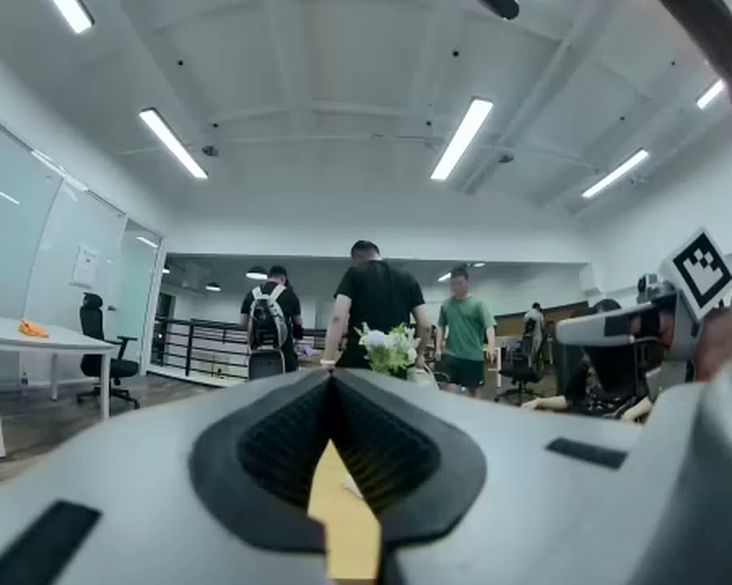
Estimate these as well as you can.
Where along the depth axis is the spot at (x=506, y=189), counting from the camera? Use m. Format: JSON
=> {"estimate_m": 3.76}
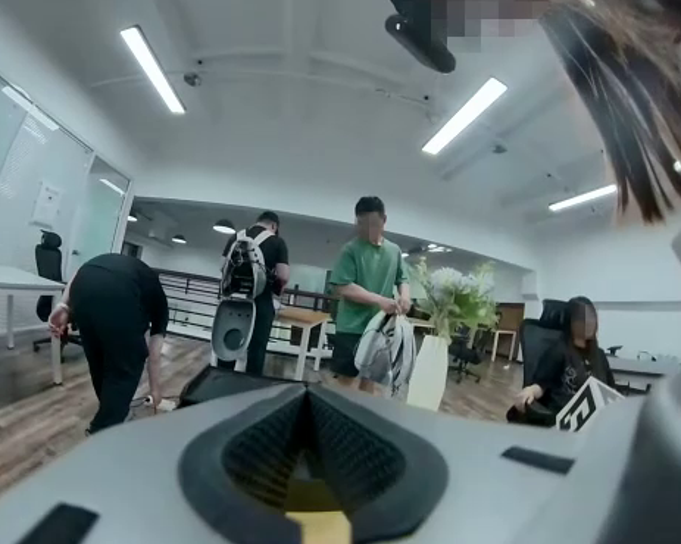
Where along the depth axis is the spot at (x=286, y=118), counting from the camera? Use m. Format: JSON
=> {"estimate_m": 2.77}
